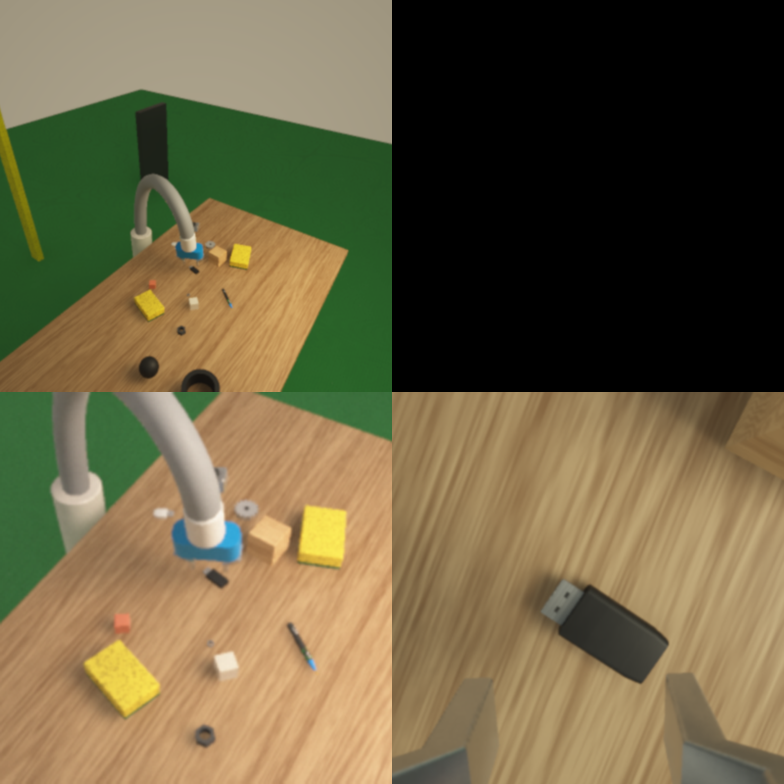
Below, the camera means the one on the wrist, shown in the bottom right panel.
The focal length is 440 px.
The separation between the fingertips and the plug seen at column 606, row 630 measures 1.6 inches.
